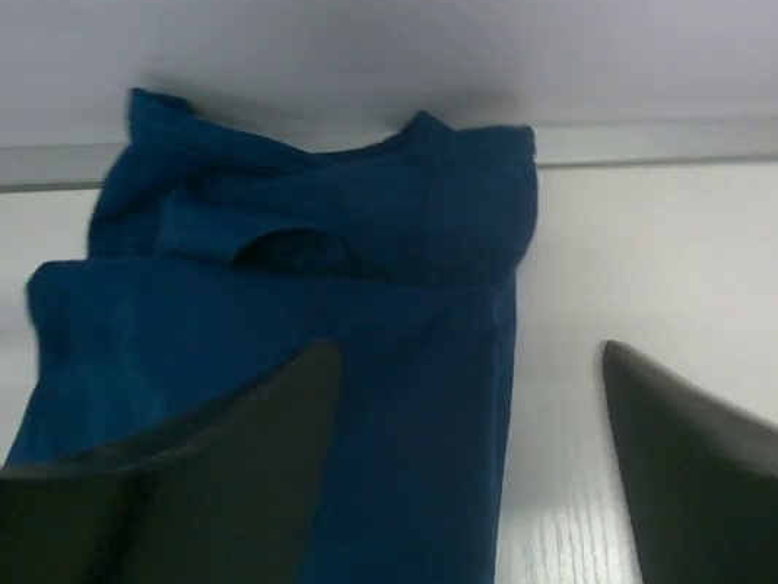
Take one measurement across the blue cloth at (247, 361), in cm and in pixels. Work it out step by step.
Actual size ~ 20.6 cm
Edges: (38, 341), (510, 388)
Size in the image = sqrt((510 - 38)**2 + (388 - 341)**2) = 474 px
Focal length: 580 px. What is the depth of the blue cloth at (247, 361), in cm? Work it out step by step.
Depth = focal length * actual size / size in the image = 580 * 20.6 / 474 = 25.2 cm
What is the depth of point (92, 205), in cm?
30.0
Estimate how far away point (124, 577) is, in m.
0.064
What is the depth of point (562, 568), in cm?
25.5
